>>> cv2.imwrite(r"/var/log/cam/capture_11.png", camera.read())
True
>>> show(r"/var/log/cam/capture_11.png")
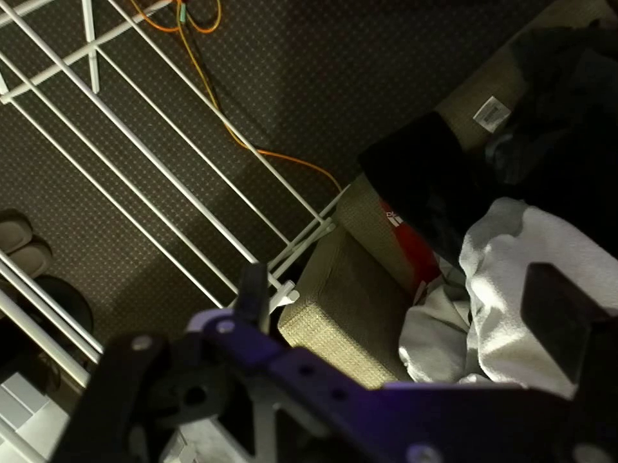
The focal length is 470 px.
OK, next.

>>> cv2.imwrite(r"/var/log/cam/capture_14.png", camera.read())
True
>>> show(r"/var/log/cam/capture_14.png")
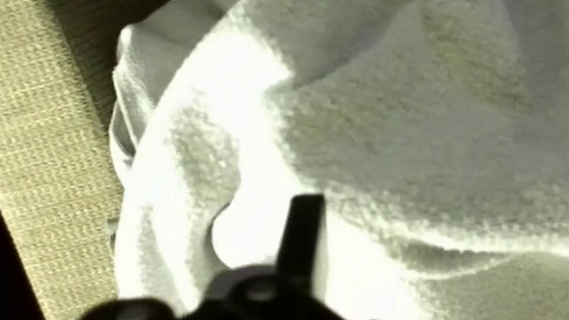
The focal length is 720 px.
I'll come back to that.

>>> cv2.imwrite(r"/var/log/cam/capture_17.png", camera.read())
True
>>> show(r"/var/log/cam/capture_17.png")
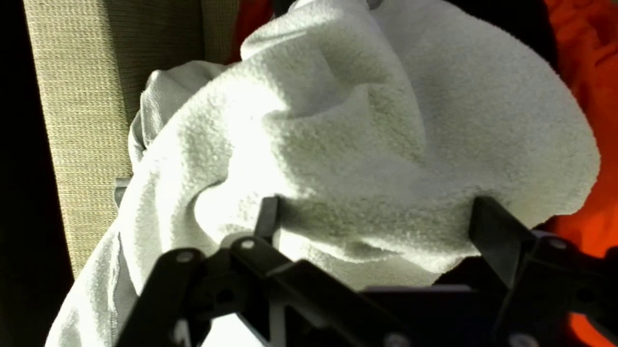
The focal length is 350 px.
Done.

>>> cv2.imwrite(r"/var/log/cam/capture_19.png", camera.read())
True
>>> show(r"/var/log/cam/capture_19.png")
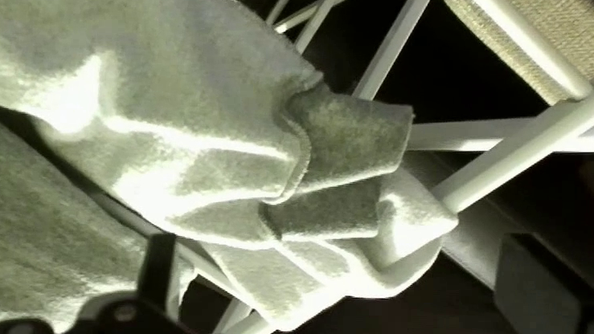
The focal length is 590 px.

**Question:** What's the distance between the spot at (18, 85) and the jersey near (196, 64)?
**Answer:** 77 mm.

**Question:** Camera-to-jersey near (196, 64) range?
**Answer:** 255 mm.

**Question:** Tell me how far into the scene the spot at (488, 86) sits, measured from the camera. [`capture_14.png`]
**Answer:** 217 mm.

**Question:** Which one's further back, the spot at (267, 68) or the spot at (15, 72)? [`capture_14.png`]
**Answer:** The spot at (15, 72).

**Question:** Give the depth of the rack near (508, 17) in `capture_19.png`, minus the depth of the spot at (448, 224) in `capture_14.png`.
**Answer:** 73 mm.

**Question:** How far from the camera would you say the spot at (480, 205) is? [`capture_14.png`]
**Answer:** 193 mm.

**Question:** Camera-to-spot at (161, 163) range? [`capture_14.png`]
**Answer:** 240 mm.

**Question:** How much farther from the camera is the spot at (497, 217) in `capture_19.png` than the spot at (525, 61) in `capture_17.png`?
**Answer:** 614 mm.

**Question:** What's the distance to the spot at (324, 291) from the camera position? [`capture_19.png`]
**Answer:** 346 mm.

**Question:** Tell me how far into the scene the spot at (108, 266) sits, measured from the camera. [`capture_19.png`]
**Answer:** 303 mm.

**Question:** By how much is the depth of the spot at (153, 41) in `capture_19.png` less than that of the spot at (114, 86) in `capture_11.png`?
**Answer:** 1107 mm.

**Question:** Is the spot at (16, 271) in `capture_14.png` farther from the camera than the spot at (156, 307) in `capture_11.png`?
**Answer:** No.

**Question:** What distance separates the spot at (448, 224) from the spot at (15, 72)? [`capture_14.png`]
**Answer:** 419 mm.

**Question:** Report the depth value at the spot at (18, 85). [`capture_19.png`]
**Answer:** 243 mm.

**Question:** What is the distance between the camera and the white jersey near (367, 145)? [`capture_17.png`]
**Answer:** 155 mm.

